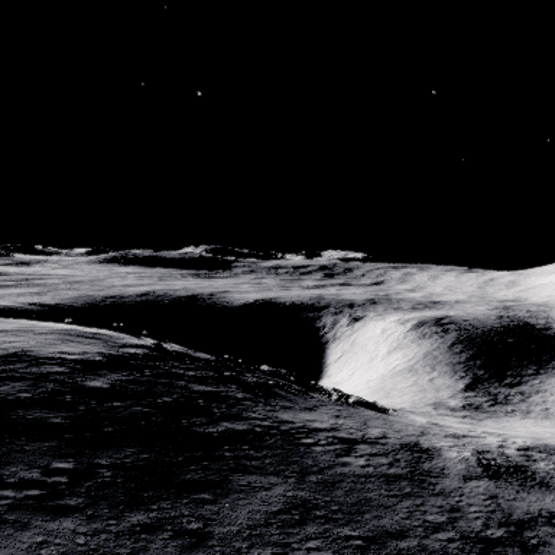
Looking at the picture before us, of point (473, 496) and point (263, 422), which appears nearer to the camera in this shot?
point (473, 496)

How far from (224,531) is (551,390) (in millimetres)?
59810

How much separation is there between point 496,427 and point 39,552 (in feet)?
134

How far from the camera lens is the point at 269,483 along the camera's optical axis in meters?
14.2

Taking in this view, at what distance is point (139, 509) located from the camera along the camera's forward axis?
39.0 ft

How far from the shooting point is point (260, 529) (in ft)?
38.5

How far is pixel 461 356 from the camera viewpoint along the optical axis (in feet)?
228

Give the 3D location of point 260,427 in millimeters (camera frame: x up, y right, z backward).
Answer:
(-6336, -583, -18803)

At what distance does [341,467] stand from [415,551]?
4777 millimetres

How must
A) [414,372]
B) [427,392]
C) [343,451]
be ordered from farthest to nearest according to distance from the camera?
1. [414,372]
2. [427,392]
3. [343,451]

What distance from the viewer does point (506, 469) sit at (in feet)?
62.4

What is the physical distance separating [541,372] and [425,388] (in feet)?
64.0

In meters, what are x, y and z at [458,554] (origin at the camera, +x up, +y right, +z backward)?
(-7.98, 5.20, -11.85)

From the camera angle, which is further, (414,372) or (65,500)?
(414,372)

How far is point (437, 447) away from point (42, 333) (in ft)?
71.9

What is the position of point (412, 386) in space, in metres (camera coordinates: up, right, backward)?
(-15.68, 19.19, -61.55)

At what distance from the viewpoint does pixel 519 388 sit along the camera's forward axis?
191 ft

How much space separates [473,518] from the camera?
14.0 meters

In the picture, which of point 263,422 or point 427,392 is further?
point 427,392

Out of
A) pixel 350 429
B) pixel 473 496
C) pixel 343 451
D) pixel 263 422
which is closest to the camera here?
pixel 473 496

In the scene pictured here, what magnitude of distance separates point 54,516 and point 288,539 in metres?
5.64

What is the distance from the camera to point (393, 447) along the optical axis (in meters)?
19.6

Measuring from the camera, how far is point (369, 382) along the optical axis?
7134 cm
